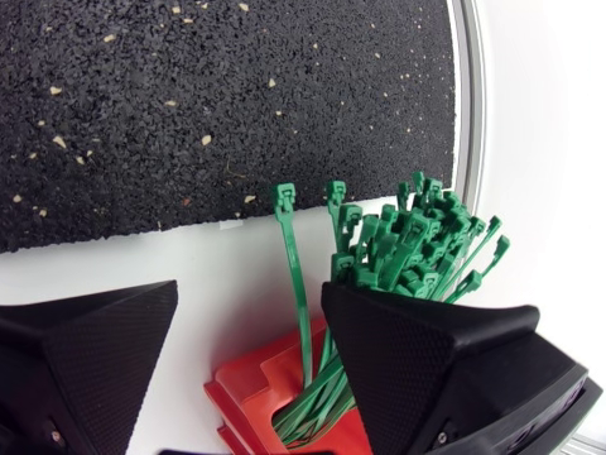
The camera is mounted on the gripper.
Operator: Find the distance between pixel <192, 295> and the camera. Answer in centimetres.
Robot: 14.7
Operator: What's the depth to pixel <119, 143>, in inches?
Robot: 3.7
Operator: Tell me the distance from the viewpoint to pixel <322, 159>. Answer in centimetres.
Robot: 17.2
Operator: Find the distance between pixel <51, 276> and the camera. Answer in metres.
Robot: 0.090
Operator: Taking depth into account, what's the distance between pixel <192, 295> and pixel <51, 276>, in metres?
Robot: 0.078
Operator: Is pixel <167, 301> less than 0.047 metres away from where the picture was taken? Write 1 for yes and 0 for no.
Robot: 0
